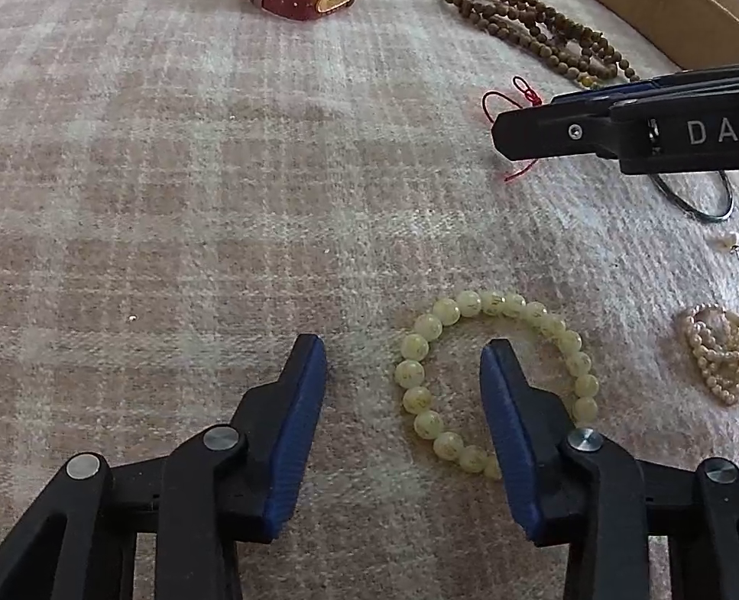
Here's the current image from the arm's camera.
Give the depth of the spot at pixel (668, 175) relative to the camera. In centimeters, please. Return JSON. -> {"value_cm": 19.2}
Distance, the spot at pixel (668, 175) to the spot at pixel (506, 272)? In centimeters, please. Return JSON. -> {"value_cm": 12.2}
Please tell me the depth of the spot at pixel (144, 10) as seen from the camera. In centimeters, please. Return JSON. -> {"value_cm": 17.8}
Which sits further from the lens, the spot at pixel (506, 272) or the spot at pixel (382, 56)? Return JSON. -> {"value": "spot at pixel (382, 56)"}
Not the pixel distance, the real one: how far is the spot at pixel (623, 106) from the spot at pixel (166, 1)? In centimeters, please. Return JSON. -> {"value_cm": 21.1}
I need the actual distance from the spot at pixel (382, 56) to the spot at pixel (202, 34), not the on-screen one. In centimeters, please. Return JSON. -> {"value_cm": 8.3}
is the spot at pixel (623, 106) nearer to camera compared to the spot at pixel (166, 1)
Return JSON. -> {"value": true}
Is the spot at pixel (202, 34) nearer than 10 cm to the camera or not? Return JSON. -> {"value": false}
